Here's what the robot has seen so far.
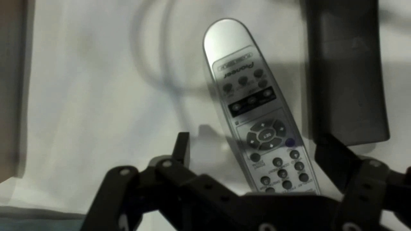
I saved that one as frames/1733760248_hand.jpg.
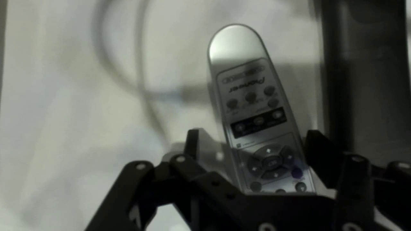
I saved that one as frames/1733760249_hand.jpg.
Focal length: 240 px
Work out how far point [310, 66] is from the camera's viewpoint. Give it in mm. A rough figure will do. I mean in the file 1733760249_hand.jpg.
Approx. 166 mm.
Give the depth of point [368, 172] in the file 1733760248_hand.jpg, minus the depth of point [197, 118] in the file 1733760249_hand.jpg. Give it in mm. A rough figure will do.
-59 mm.
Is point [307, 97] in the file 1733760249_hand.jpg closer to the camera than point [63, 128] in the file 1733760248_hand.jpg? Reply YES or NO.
YES.
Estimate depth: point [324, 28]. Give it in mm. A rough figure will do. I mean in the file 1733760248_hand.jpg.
Approx. 170 mm.
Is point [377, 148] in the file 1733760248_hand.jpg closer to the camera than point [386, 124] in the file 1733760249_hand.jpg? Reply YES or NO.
NO.
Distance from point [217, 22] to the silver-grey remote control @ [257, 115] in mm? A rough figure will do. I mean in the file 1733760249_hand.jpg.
Approx. 70 mm.
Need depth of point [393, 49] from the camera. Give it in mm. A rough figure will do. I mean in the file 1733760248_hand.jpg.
Approx. 188 mm.
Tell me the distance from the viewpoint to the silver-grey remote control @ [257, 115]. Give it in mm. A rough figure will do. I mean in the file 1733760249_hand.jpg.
Approx. 153 mm.
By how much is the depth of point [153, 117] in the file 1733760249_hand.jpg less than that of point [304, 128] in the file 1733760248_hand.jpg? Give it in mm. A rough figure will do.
29 mm.
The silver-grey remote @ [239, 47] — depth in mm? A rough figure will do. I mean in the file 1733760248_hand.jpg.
Approx. 181 mm.
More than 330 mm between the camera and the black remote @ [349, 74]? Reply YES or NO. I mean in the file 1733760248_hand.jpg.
NO.
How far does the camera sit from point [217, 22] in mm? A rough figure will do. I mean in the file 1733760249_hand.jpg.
Approx. 162 mm.
